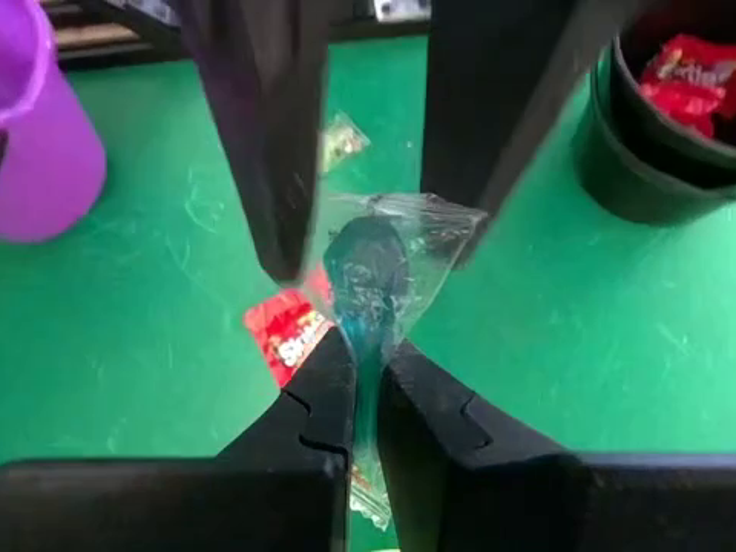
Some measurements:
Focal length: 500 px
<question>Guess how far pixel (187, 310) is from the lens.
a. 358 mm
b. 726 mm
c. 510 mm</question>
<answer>a.</answer>
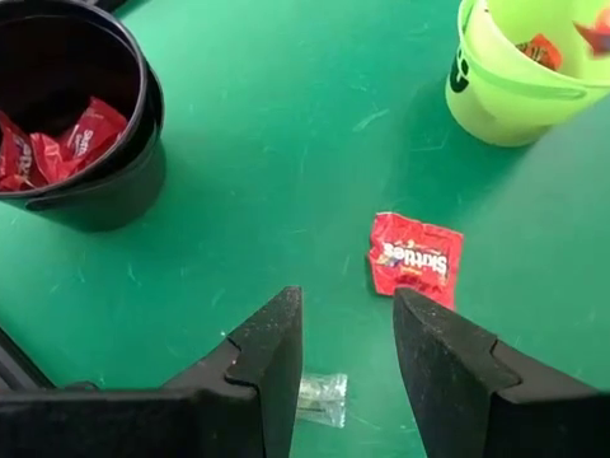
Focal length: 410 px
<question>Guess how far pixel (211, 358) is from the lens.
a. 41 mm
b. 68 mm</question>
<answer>b.</answer>
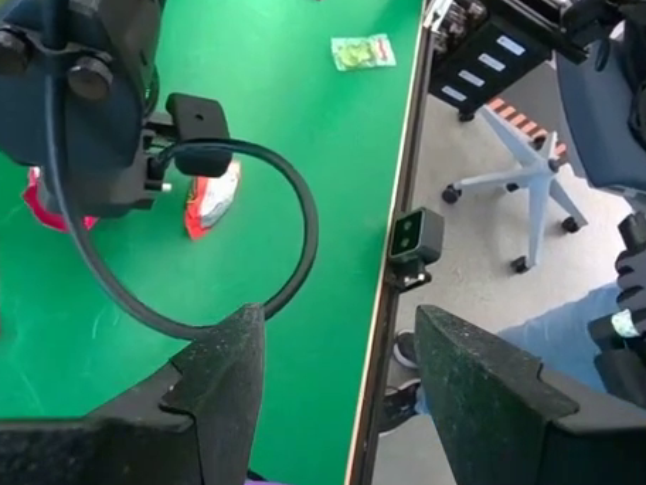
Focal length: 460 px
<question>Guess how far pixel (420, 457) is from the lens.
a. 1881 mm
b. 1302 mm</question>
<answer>b.</answer>
